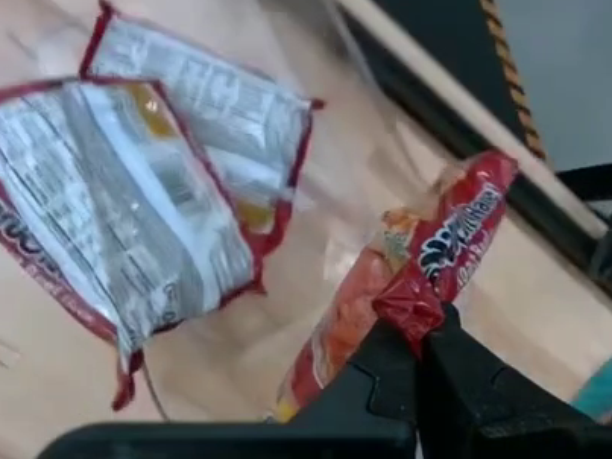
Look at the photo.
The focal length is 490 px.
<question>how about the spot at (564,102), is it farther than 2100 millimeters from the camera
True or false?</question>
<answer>false</answer>
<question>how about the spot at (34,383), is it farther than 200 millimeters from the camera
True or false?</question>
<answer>true</answer>
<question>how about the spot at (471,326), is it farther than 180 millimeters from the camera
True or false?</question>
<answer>true</answer>
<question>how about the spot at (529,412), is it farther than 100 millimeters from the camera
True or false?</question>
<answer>false</answer>
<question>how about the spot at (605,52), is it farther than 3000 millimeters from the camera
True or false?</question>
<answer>false</answer>
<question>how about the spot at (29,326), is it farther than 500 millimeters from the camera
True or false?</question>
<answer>false</answer>
